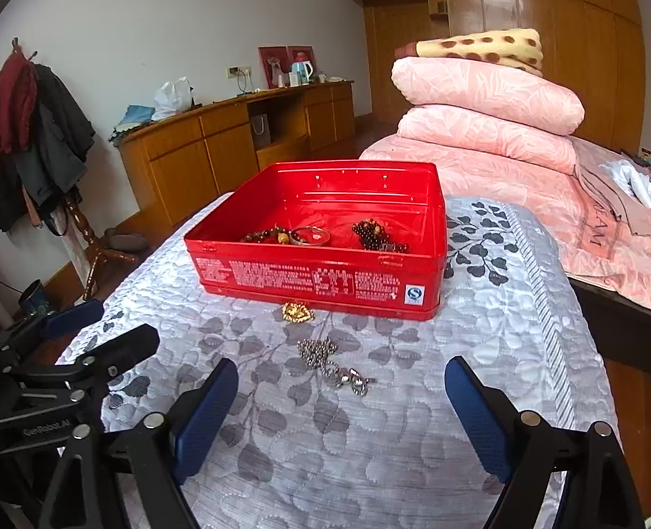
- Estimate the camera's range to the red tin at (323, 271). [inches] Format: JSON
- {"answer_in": 9.0}
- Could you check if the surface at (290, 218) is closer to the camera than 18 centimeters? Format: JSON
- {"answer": false}
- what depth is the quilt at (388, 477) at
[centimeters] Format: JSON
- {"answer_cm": 13.3}
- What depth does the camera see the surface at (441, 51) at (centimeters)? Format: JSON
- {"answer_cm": 70.3}
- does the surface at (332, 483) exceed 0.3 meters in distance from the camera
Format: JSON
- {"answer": false}
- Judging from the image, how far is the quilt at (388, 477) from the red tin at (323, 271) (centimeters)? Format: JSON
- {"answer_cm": 15.8}
